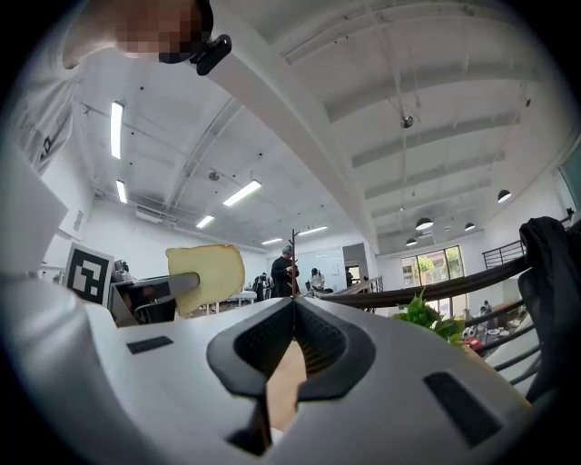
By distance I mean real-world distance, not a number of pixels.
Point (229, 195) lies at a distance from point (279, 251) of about 385 cm.
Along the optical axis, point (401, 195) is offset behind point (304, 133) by 311 cm.
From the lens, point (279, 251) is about 708 cm away.
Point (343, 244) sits 577 cm from the camera.
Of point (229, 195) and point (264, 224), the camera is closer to point (229, 195).
